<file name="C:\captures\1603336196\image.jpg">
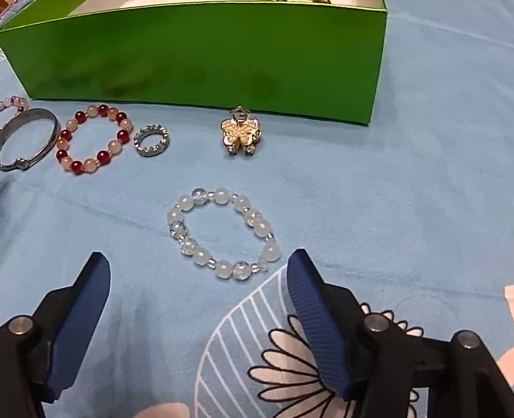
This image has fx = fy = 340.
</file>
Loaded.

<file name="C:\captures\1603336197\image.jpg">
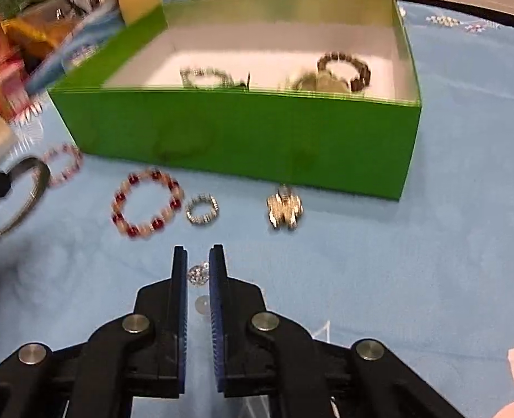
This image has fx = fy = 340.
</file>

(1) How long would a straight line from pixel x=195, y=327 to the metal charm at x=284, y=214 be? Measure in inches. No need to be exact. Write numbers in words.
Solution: three inches
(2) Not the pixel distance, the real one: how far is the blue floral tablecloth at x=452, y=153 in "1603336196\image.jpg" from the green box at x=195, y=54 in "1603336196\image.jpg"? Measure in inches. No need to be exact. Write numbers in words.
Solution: six inches
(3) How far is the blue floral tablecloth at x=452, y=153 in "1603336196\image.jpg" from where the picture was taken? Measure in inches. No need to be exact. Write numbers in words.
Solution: seven inches
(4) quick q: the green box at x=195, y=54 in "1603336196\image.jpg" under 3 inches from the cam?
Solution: no
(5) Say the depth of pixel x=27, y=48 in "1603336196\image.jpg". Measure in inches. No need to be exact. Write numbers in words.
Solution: seven inches
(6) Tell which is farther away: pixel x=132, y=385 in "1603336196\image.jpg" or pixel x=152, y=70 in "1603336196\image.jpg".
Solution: pixel x=152, y=70 in "1603336196\image.jpg"
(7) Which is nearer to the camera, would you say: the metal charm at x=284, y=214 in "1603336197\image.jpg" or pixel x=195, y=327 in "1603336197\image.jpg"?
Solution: pixel x=195, y=327 in "1603336197\image.jpg"
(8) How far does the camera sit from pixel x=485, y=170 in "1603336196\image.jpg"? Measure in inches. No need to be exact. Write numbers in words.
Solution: seven inches
